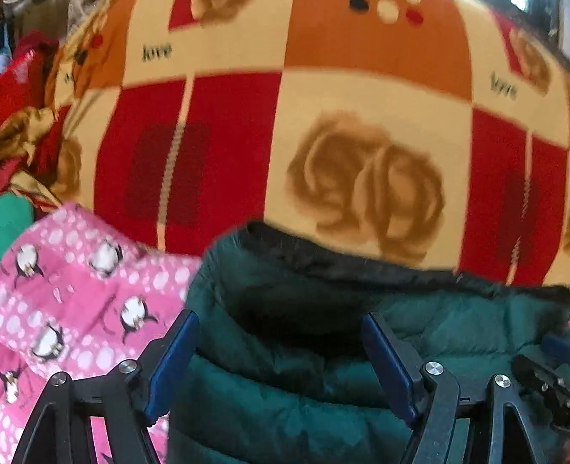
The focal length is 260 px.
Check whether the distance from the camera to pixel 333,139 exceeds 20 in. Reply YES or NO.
NO
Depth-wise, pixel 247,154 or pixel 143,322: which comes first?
pixel 143,322
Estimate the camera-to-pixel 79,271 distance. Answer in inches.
about 9.9 in
